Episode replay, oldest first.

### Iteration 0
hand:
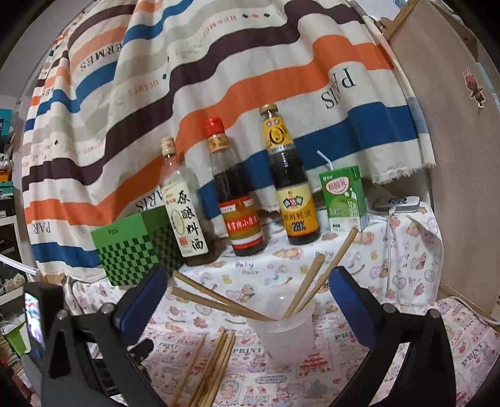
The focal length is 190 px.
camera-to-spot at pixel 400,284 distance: 10.2 inches.
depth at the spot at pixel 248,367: 8.8 inches.

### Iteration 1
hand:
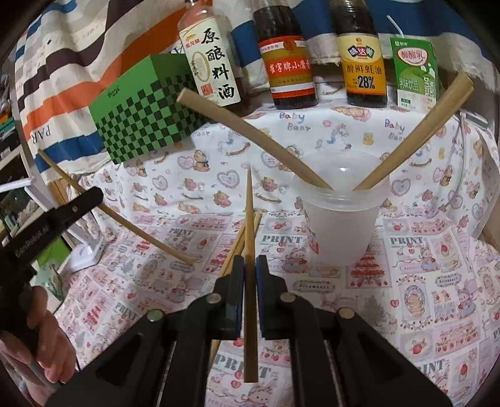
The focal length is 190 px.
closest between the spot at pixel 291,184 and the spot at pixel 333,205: The spot at pixel 333,205.

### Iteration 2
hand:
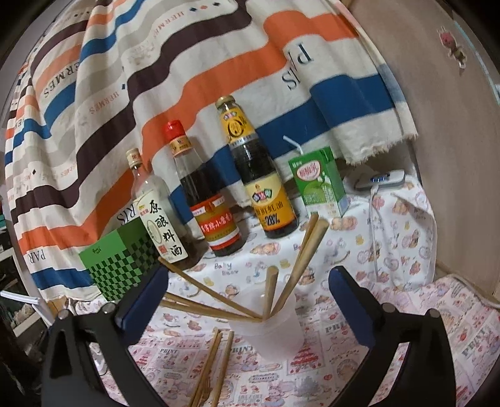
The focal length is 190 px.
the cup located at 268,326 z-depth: 7.6 inches.
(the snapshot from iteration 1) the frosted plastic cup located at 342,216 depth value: 5.6 inches.
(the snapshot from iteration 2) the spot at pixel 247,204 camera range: 13.3 inches.
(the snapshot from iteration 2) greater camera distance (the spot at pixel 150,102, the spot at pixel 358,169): The spot at pixel 358,169.
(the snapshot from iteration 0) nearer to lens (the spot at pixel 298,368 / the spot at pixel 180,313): The spot at pixel 298,368.
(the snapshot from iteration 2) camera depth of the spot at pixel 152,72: 11.3 inches.
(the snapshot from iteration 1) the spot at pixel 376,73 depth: 5.7 inches.
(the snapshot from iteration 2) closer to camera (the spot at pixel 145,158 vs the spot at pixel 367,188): The spot at pixel 367,188.
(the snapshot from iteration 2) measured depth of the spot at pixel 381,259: 11.0 inches.
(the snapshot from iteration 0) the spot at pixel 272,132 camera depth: 11.5 inches.
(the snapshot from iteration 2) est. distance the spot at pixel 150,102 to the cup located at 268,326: 16.7 inches.
